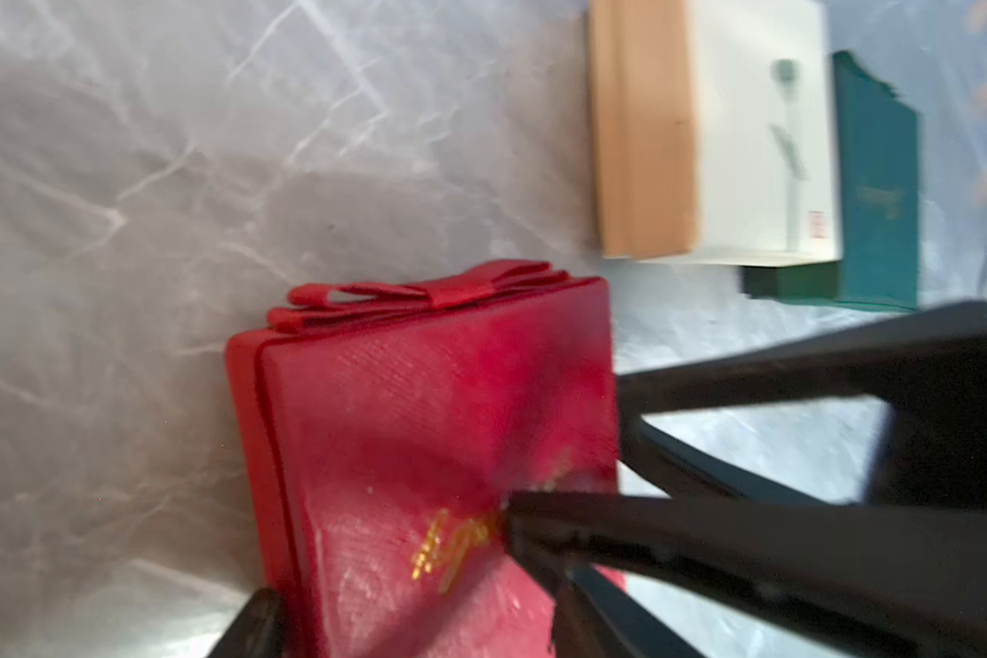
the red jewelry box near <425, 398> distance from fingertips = 4 centimetres
